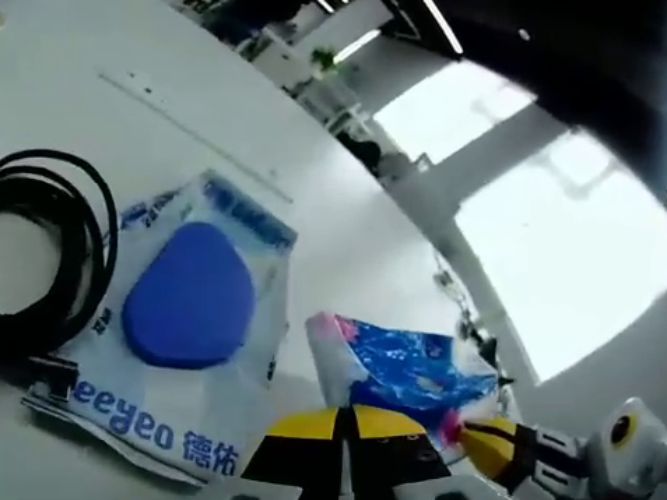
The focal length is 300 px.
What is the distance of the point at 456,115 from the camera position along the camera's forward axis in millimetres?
3108

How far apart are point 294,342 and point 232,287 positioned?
70 millimetres

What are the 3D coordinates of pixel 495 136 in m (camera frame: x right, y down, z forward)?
(1.653, -1.219, 2.586)

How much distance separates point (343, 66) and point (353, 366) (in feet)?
21.48

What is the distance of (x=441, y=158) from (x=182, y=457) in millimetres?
3346

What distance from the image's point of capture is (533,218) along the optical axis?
2.05 meters

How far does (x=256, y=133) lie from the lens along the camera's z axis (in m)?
0.42

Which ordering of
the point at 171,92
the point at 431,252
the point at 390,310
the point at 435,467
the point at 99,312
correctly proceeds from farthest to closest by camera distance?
1. the point at 431,252
2. the point at 390,310
3. the point at 171,92
4. the point at 99,312
5. the point at 435,467

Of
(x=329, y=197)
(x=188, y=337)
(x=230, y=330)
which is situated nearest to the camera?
(x=188, y=337)

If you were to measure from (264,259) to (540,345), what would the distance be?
2191 millimetres

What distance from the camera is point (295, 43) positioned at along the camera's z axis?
417.0 centimetres

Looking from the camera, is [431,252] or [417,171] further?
[417,171]

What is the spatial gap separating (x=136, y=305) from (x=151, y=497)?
9.3 centimetres

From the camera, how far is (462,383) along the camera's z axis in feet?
0.55

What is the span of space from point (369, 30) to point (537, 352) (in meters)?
5.49

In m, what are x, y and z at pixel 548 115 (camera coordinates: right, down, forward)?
(2.189, -1.468, 2.238)

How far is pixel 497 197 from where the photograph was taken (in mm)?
2347

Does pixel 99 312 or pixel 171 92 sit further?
pixel 171 92

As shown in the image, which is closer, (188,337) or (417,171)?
(188,337)

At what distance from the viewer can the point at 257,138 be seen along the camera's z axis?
0.41 metres

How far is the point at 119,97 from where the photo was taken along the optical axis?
0.20 meters

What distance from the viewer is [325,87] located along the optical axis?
2.82 metres

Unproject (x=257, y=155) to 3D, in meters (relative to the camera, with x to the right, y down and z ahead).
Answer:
(-0.099, -0.126, 0.372)
